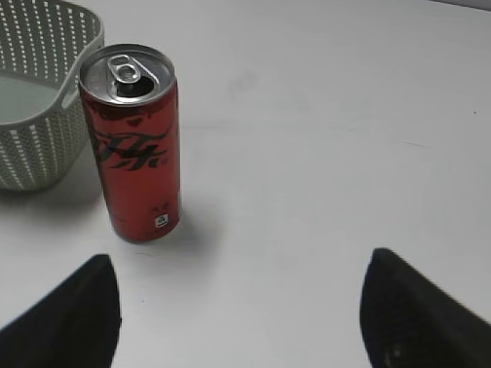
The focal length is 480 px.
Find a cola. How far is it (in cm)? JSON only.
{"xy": [134, 146], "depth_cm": 27.7}
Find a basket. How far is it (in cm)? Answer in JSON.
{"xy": [3, 162], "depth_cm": 33.2}
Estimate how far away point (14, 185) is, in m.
0.36
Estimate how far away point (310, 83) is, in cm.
49.9
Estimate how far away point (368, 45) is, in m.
0.55
